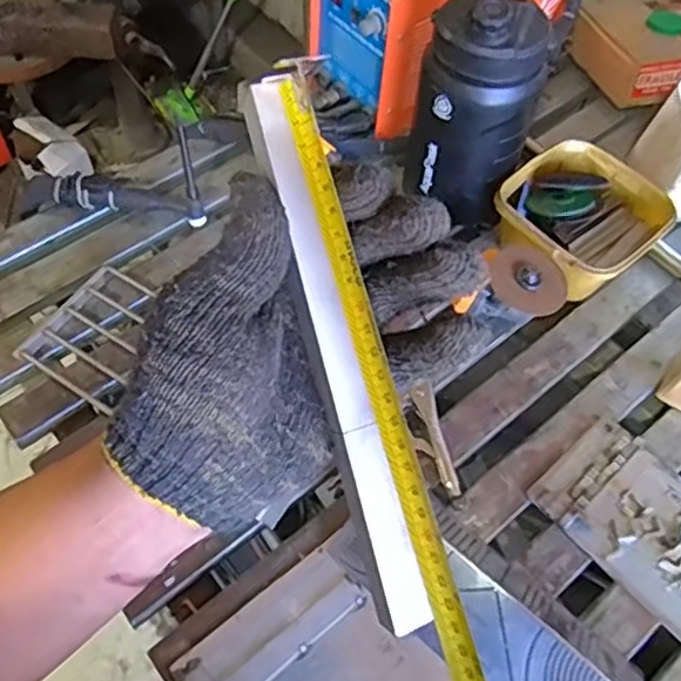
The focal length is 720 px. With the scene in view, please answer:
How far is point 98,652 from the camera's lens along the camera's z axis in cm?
143.7

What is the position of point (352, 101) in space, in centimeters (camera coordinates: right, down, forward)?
(1.7, -33.4, 99.0)

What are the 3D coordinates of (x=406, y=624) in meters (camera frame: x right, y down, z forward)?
(0.027, 0.117, 0.306)

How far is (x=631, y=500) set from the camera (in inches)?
29.24

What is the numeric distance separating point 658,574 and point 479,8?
575 millimetres

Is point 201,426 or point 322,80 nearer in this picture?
point 201,426

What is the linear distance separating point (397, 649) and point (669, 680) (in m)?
0.241

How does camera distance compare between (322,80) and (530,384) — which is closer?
(530,384)

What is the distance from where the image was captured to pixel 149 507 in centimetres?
30.8

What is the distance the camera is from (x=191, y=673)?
0.643 meters

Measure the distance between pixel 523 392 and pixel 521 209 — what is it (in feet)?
0.746

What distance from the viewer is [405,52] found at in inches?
34.93

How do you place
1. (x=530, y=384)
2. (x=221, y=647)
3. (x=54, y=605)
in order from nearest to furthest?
(x=54, y=605) → (x=221, y=647) → (x=530, y=384)

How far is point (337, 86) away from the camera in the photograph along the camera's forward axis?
99.7cm

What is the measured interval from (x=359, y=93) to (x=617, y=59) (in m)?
0.368

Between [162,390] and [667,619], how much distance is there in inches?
23.93

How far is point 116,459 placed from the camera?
0.986ft

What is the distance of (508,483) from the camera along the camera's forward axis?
2.489ft

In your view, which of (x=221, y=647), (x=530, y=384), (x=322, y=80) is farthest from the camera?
(x=322, y=80)

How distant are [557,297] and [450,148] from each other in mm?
208

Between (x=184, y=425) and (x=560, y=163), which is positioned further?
(x=560, y=163)

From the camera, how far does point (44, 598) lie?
32.7 centimetres

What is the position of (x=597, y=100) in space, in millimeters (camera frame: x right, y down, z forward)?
(381, -358, 1068)
